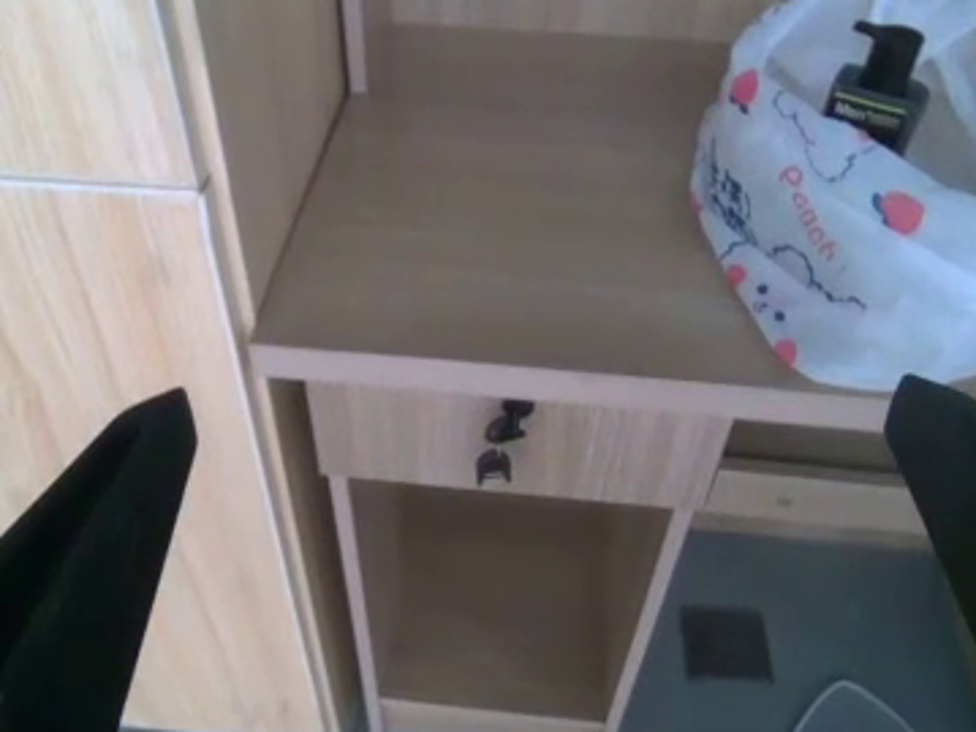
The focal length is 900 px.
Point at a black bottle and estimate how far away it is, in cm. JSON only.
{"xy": [879, 99], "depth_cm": 56.8}
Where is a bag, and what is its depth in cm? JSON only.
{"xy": [898, 259], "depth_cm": 48.9}
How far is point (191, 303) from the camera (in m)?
0.519
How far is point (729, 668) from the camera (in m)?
1.072
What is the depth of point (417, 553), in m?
1.047
